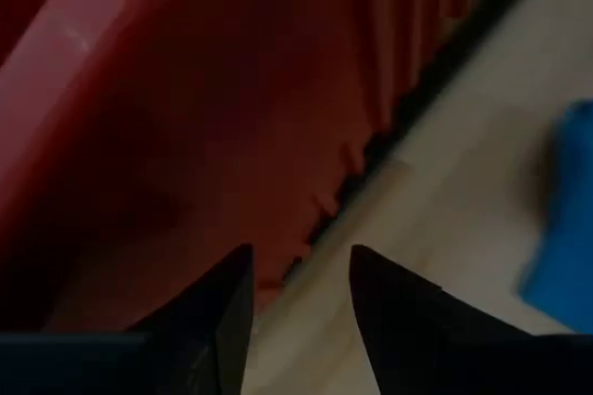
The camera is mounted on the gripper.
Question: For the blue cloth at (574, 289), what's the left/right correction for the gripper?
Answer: Right 6.6 inches.

